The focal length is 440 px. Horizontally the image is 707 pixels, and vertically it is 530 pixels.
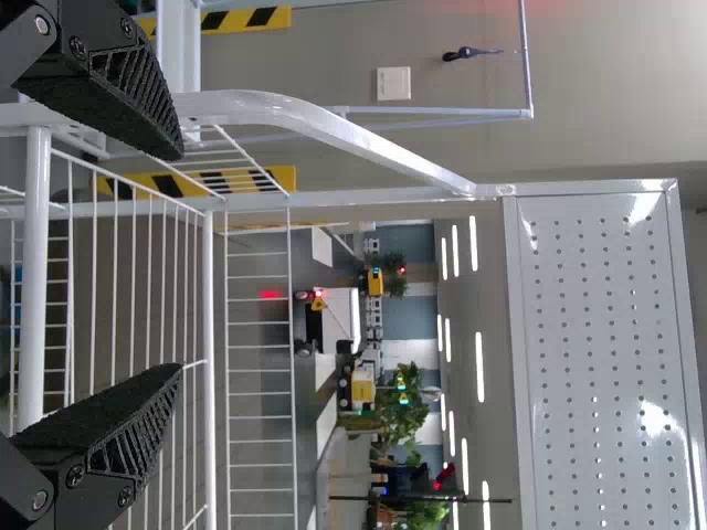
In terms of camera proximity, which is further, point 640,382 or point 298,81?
point 298,81

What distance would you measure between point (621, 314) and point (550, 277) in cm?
8.4

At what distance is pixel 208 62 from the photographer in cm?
164.7

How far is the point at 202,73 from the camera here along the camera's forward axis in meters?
1.645

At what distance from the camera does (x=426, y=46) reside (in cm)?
155.8

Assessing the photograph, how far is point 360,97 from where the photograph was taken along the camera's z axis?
61.62 inches

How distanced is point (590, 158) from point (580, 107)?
18.3 centimetres

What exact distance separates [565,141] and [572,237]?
3.838ft

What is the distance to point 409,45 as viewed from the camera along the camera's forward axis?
1.566 metres

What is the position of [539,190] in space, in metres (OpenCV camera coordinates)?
(0.209, -0.079, 0.483)

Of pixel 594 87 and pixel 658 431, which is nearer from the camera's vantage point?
pixel 658 431

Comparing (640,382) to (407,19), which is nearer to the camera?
(640,382)

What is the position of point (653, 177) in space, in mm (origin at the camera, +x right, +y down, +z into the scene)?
(1096, -305, 1566)

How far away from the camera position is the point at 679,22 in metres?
1.470

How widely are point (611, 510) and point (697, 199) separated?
2019 mm

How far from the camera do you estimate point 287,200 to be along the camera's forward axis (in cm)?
50.4

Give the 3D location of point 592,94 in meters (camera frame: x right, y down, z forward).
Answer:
(0.824, -0.572, 1.477)

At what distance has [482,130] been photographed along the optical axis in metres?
1.505

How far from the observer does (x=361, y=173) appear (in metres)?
1.542

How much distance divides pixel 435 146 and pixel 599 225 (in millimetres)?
1103

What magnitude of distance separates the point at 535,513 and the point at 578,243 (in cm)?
29.4
